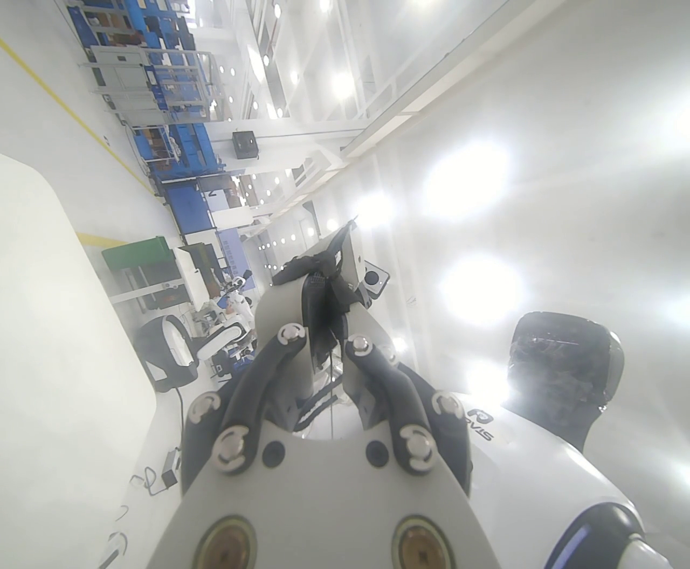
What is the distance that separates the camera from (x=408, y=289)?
501.8 cm

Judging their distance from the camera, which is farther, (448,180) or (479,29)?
(448,180)

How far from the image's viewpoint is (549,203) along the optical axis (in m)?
2.867

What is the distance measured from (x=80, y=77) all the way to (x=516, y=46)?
540.2 cm

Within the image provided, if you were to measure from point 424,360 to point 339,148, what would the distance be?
5.010 metres

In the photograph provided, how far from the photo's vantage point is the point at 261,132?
5.069m

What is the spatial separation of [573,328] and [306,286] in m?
0.607

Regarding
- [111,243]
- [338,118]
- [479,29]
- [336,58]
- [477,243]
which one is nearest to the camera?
[111,243]

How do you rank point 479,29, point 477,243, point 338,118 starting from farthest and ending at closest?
point 338,118 > point 477,243 > point 479,29

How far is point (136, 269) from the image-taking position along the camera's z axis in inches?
93.83

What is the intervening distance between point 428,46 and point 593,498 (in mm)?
4566

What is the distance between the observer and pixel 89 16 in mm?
3647

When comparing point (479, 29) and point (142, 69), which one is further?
point (142, 69)

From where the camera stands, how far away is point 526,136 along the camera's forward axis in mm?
2850

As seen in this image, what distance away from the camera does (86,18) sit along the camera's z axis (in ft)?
11.847

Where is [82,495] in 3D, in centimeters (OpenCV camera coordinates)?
(-34.6, 29.6, 33.3)

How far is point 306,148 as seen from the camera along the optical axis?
17.847 feet

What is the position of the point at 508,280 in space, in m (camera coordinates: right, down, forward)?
(2.555, -0.032, 3.475)

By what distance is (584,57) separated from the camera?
7.630 ft

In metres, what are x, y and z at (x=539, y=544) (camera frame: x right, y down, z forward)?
(0.229, 0.290, 0.265)

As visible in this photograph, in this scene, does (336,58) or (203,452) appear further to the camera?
(336,58)

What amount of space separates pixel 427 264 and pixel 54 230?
465.0cm

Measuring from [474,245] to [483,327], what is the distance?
1.362 meters
